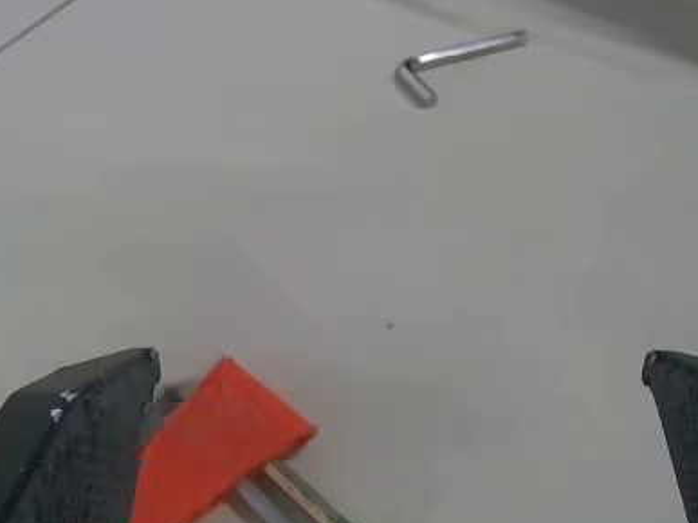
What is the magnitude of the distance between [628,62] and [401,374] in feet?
0.643

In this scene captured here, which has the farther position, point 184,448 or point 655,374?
point 184,448

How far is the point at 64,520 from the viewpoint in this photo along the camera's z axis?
0.067m

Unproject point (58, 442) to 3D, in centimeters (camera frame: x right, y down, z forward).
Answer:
(-2.8, 1.8, 6.8)

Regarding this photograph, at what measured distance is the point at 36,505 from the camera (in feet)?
0.204

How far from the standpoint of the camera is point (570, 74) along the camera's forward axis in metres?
0.299

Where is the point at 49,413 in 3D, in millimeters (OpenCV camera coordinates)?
(-30, 15, 70)

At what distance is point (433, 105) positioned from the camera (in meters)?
0.275

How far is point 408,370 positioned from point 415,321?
0.016 m

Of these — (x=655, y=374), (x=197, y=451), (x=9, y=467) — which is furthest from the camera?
(x=197, y=451)

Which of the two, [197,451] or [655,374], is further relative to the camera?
[197,451]

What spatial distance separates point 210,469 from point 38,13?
0.736ft

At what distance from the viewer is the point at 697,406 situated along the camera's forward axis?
90 millimetres

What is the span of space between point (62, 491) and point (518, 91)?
255 mm

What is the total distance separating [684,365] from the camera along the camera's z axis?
0.310ft

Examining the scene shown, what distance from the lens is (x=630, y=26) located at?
332 millimetres

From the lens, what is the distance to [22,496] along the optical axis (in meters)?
0.060

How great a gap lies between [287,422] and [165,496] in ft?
0.105

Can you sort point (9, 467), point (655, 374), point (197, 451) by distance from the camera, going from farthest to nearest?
point (197, 451) > point (655, 374) > point (9, 467)

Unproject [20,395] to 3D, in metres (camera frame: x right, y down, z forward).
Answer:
(-0.035, 0.014, 0.074)

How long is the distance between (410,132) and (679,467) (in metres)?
0.184

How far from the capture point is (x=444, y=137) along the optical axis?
0.261 m
